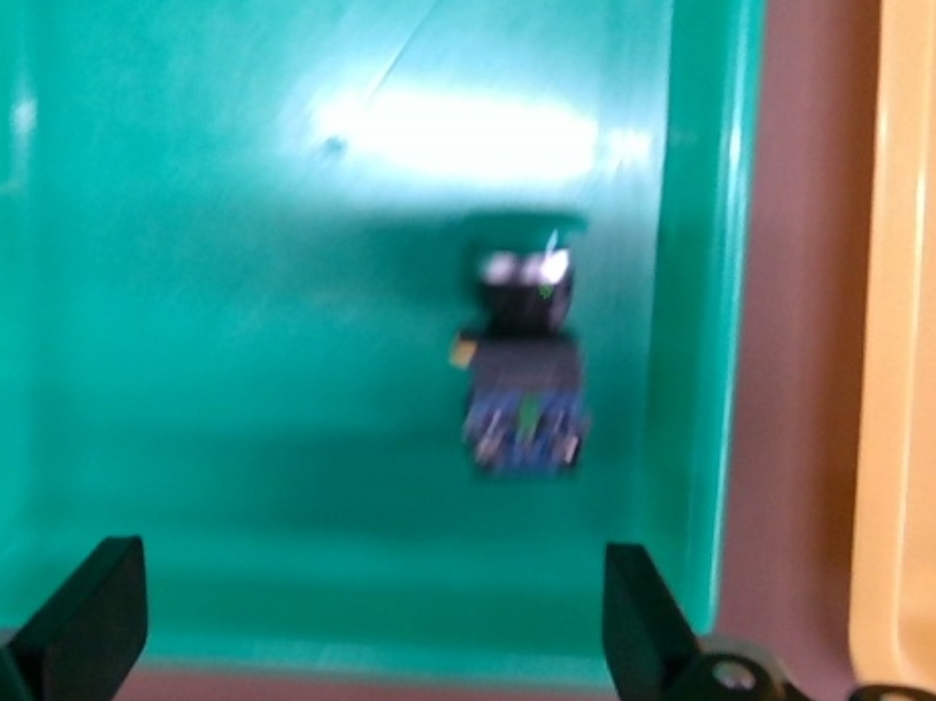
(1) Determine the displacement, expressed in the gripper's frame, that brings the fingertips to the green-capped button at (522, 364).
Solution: 37 mm to the right, 26 mm up, 69 mm forward
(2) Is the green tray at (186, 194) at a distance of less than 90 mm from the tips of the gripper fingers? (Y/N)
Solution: N
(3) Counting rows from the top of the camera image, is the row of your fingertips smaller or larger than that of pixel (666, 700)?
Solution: smaller
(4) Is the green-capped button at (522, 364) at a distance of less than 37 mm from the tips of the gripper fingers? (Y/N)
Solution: N
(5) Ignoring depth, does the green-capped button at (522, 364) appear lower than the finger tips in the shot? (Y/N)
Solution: N
